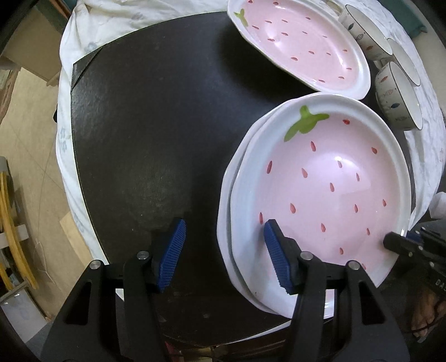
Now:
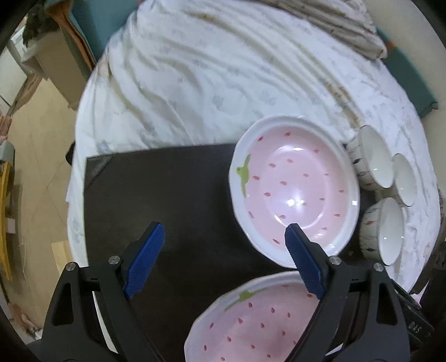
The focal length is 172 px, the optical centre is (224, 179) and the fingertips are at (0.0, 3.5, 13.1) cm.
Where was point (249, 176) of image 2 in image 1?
[248, 24]
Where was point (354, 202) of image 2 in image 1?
[362, 59]
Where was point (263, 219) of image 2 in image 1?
[274, 54]
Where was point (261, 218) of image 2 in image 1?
[272, 52]
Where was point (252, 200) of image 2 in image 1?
[257, 39]
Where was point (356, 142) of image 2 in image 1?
[344, 13]
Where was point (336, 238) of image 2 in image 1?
[358, 84]
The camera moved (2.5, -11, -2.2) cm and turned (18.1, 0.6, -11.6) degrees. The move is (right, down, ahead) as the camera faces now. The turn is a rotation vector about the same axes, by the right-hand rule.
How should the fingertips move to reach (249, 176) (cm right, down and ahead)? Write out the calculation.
In image 1: (248, 24)
Lens distortion: too large to triangulate
Depth ≈ 19.7 cm
Right of the camera = (x − centre x) × depth / focal length = (249 − 224) × 19.7 / 172 = 2.9 cm
Down from the camera = (y − centre y) × depth / focal length = (176 − 179) × 19.7 / 172 = -0.3 cm
Offset = (right, down, depth) − fingertips = (2.9, -0.3, 19.7) − (0.0, 3.5, 13.1) = (2.9, -3.8, 6.6) cm
Is that point where the fingertips would close? no
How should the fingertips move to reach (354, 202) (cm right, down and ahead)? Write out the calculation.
In image 1: (362, 59)
Lens distortion: too large to triangulate
Depth ≈ 19.6 cm
Right of the camera ≈ 19.0 cm
Down from the camera ≈ 3.3 cm
Offset = (right, down, depth) − fingertips = (19.0, 3.3, 19.6) − (0.0, 3.5, 13.1) = (19.0, -0.2, 6.5) cm
Is that point where the fingertips would close? no
